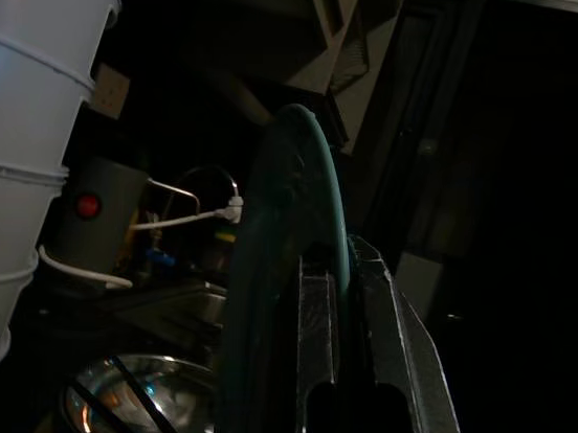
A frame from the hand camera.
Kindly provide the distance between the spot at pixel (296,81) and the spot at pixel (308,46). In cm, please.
My estimate is 7.5 cm.

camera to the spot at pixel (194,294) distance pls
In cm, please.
The spot at pixel (194,294) sits about 96.1 cm away.

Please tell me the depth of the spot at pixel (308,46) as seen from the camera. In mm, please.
868 mm or so.

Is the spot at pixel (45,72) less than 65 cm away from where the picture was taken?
Yes.

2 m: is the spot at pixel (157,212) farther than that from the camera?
No.

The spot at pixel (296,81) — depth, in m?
It's roughly 0.875 m from the lens.

